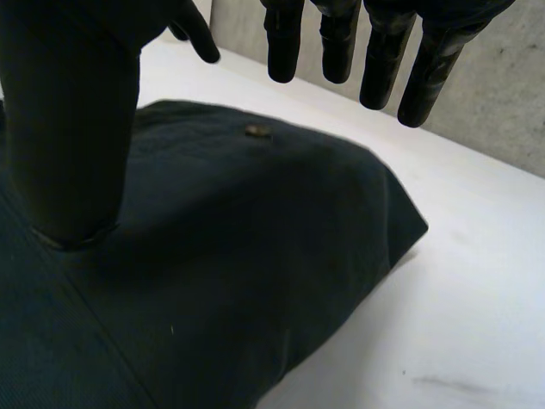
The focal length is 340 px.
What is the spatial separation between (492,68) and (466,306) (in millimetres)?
474

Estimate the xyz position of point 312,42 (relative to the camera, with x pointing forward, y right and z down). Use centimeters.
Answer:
(72.4, 8.5, -34.8)

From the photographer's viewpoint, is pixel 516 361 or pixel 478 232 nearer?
pixel 516 361

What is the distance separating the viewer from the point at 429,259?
0.265 metres

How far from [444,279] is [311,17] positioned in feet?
2.115

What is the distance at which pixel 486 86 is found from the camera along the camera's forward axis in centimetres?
54.8

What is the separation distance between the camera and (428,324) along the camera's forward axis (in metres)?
0.207

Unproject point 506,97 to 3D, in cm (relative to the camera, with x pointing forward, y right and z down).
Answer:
(53.5, 37.2, -17.0)

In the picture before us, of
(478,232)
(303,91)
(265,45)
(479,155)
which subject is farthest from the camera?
(265,45)

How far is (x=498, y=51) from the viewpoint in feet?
1.723

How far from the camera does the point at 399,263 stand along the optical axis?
25.3 centimetres

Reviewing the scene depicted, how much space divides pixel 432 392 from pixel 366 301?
5.9 cm

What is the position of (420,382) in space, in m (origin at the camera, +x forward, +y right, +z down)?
(0.172, 0.075, 0.091)

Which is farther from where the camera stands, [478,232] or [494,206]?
[494,206]

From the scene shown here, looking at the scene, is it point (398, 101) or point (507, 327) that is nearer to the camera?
point (507, 327)

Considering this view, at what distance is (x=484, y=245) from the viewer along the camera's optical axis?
0.988 feet

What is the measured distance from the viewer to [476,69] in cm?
55.0

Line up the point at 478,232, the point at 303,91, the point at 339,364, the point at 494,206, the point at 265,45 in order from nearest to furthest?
the point at 339,364
the point at 478,232
the point at 494,206
the point at 303,91
the point at 265,45

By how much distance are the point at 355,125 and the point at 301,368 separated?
1.436 ft

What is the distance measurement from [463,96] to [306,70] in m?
0.328

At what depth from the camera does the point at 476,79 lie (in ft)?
1.819

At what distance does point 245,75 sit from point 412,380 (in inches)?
24.36

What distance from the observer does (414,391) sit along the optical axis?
16.8 cm
